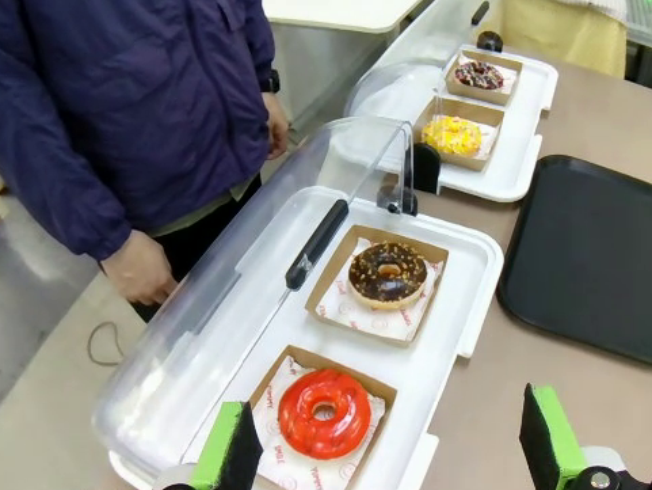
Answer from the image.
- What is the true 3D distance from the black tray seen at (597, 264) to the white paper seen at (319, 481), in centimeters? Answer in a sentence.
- It comes to 45.3 cm.
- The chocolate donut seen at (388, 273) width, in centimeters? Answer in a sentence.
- I'd put it at 9.1 cm.
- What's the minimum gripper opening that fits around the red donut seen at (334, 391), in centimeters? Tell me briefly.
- 8.8 cm wide.
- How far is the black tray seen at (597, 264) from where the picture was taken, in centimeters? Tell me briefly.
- About 61.2 cm from the camera.
